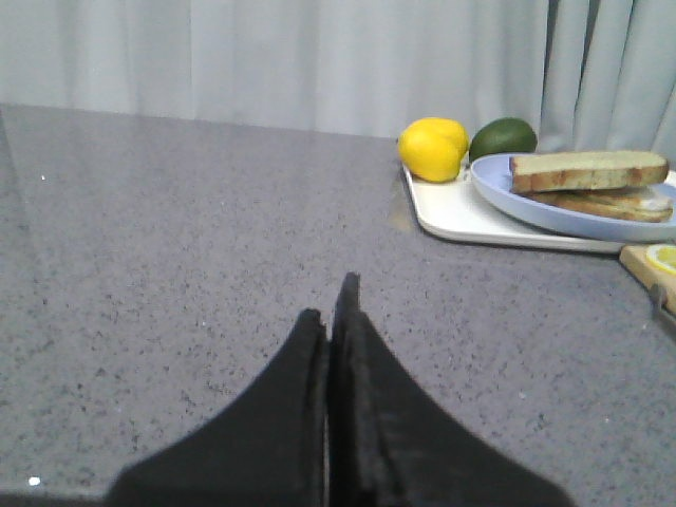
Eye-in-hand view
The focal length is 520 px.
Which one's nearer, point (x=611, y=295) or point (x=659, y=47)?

point (x=611, y=295)

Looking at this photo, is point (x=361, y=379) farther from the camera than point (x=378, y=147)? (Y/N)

N

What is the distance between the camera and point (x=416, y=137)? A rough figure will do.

around 57 centimeters

